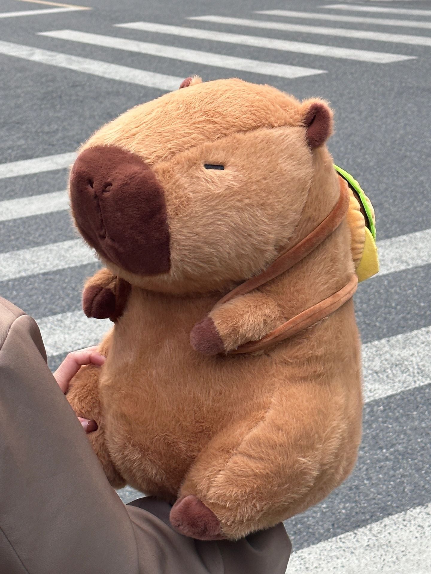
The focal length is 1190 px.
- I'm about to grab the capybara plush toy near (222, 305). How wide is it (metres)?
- I'd put it at 0.250 m.
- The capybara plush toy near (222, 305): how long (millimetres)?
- It's about 430 mm long.
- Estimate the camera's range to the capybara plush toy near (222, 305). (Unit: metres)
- I'd estimate 1.124 m.
